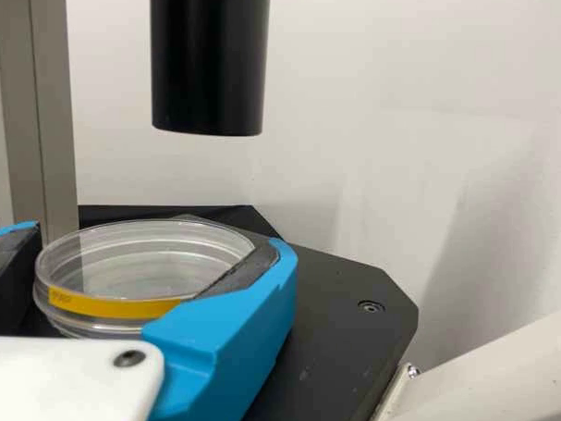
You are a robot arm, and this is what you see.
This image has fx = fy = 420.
Q1. In this picture, how far from the camera is pixel 484,369?
1. 25.5 cm
2. 12.6 cm
3. 6.3 cm
4. 3.1 cm
A1. 2

Q2. Report the point-to-point distance between pixel 549,387 and pixel 484,369. I need it in cm.
A2. 2.1 cm

Q3. Give me the depth of pixel 500,371.
1. 12.0 cm
2. 6.4 cm
3. 3.4 cm
A3. 1

Q4. please estimate depth for pixel 541,336
1. 20.4 cm
2. 12.2 cm
A4. 2

Q5. How far away does pixel 549,387 sit from the point where this was shot?
1. 1.4 cm
2. 2.7 cm
3. 5.4 cm
4. 10.6 cm
A5. 4

Q6. does the camera sit more than 30 cm from pixel 518,358
1. Yes
2. No
A6. 2

